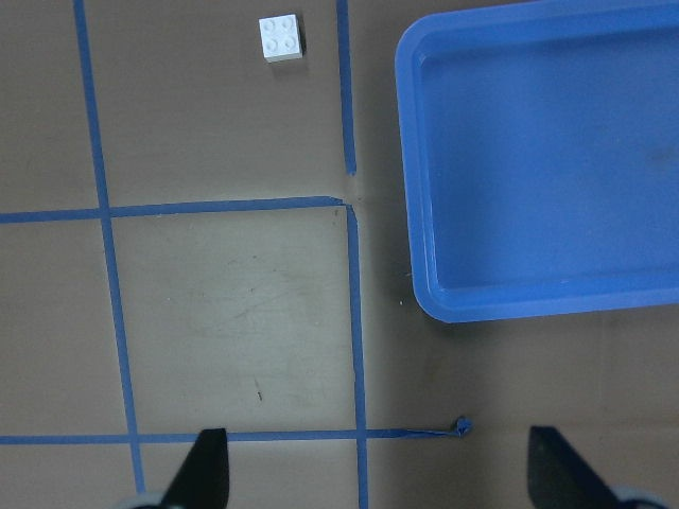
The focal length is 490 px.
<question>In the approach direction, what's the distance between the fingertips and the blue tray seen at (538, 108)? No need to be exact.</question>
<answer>Measured along the approach axis, the fingertips are short of the blue tray seen at (538, 108) by 12 in.</answer>
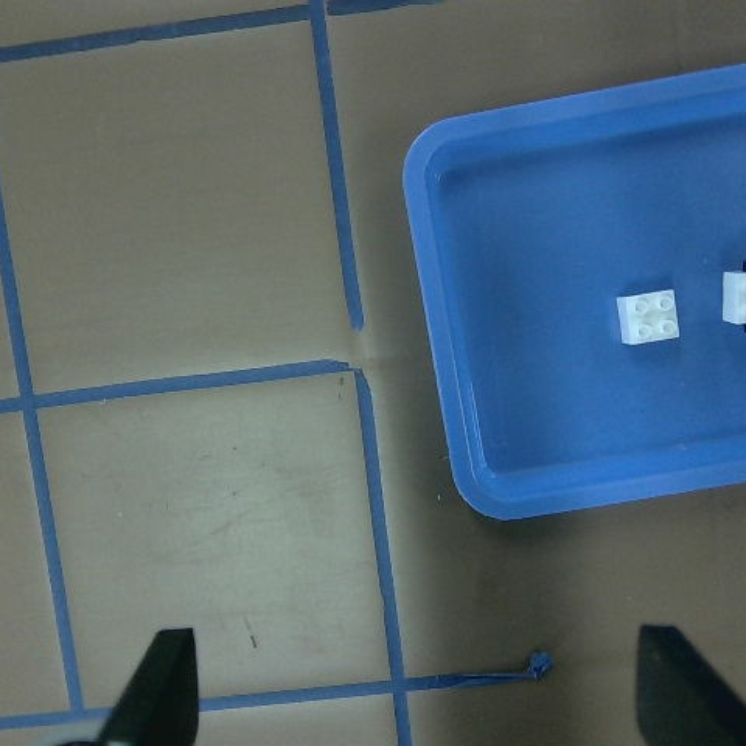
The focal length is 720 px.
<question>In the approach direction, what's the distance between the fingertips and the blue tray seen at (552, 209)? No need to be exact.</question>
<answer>Measured along the approach axis, the fingertips are short of the blue tray seen at (552, 209) by 14 in.</answer>
